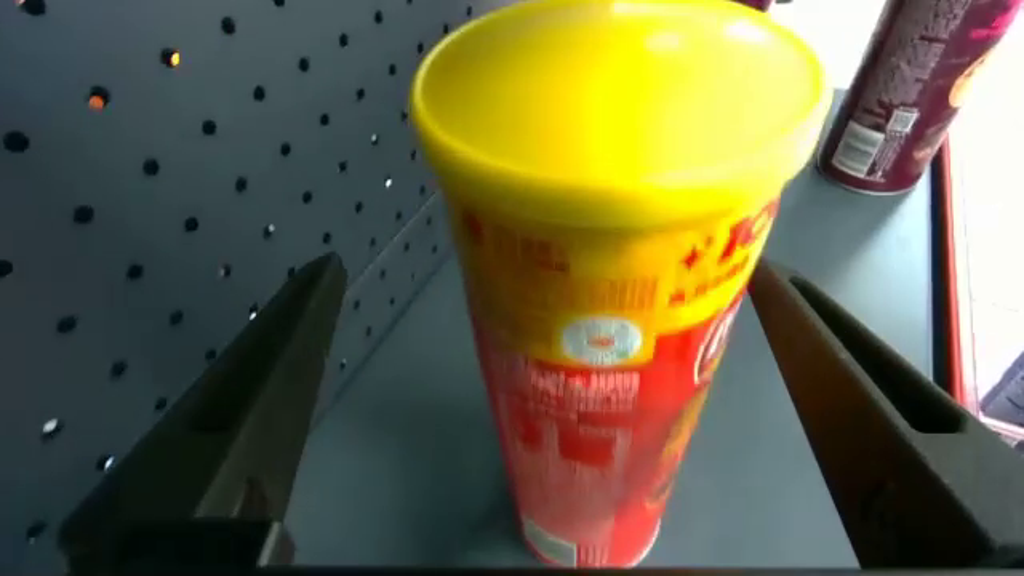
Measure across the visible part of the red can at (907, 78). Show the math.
True span ≈ 6.2 cm
Edges: (866, 54), (958, 108)
Span in pixels = √((958 - 866)² + (108 - 54)²) = 107 px
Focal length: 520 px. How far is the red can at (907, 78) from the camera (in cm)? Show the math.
Depth = focal length × true span / span in pixels = 520 × 6.2 / 107 = 30.1 cm
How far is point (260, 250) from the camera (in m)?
0.232
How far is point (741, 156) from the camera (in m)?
0.073
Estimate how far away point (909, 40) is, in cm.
29.2
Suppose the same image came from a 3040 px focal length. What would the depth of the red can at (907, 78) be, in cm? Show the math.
Depth = focal length × true span / span in pixels = 3040 × 6.2 / 107 = 176.1 cm
